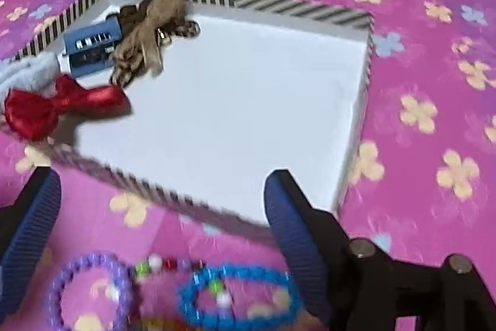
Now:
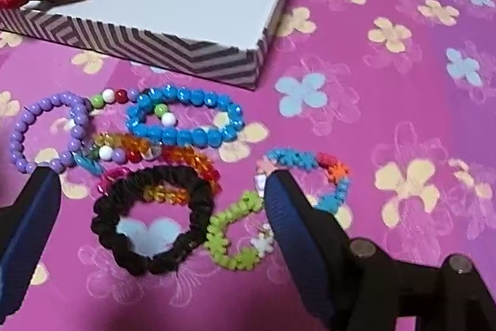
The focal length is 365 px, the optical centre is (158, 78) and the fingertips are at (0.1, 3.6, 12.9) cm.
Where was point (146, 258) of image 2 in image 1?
out of view
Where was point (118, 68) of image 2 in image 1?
[164, 222]
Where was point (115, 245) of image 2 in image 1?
out of view
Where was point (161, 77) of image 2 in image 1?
[215, 241]
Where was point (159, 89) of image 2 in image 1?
[214, 266]
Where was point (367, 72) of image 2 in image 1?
[434, 228]
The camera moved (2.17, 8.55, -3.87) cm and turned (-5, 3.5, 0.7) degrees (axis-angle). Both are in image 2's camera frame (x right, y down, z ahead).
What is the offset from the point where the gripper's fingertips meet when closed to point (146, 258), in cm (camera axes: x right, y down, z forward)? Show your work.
Same point in image 1: out of view, so can't triangulate
Estimated depth ≈ 16.9 cm
Right of the camera ≈ -0.6 cm
Down from the camera ≈ 9.1 cm
From the fingertips = (right, down, depth) - fingertips = (-0.6, 9.1, 16.9) - (0.1, 3.6, 12.9) = (-0.7, 5.5, 4.0) cm
Between the fingers? no
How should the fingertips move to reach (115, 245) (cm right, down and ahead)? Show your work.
Same point in image 1: out of view, so can't triangulate
Estimated depth ≈ 17.7 cm
Right of the camera ≈ -2.3 cm
Down from the camera ≈ 8.8 cm
From the fingertips = (right, down, depth) - fingertips = (-2.3, 8.8, 17.7) - (0.1, 3.6, 12.9) = (-2.4, 5.2, 4.8) cm
Between the fingers? no
